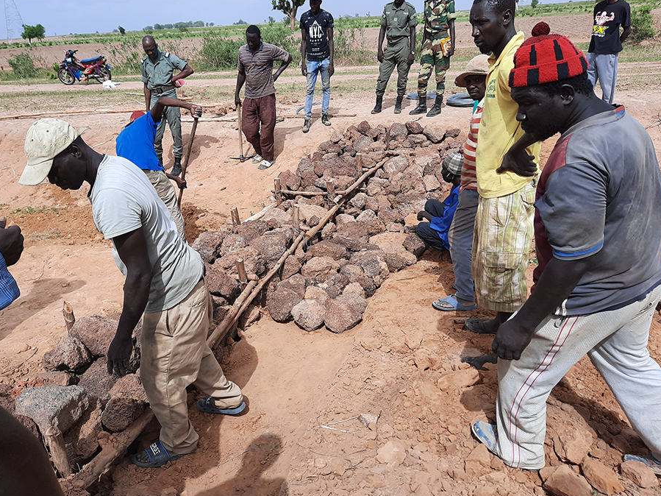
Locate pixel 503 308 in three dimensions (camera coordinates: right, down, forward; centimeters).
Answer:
(103, 36, 264)

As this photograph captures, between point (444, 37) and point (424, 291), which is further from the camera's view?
point (444, 37)

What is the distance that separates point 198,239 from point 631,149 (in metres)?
4.27

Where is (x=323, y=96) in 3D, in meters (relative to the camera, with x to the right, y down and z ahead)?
(-0.14, -2.83, 8.30)

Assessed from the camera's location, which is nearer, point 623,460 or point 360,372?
point 623,460

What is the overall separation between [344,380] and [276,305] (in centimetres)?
128

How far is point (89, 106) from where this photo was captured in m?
11.5

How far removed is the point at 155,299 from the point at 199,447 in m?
1.23

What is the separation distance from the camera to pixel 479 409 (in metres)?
2.61

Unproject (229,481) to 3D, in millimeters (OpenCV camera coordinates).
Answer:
(-632, 1452, 2684)

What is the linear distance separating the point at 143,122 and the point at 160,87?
329 cm

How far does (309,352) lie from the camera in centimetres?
382

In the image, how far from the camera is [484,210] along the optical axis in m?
2.63

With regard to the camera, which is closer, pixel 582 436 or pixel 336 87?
pixel 582 436

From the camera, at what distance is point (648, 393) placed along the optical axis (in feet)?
6.33

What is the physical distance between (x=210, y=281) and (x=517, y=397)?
109 inches

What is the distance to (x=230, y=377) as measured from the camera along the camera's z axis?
356 cm

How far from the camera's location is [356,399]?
2914mm

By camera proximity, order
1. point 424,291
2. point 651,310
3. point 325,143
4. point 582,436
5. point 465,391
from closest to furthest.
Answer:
point 651,310, point 582,436, point 465,391, point 424,291, point 325,143

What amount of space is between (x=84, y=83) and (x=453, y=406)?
64.7 ft

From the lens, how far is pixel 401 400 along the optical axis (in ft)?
9.16

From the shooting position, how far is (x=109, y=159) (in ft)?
6.96

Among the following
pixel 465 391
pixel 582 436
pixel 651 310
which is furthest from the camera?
pixel 465 391
